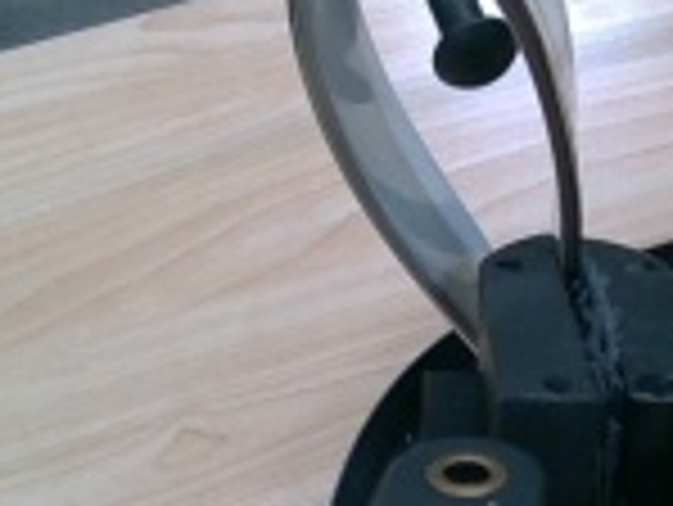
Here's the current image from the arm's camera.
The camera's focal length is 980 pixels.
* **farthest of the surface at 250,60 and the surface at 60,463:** the surface at 250,60
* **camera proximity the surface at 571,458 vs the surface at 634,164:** the surface at 571,458
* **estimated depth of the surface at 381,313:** 30.1 centimeters
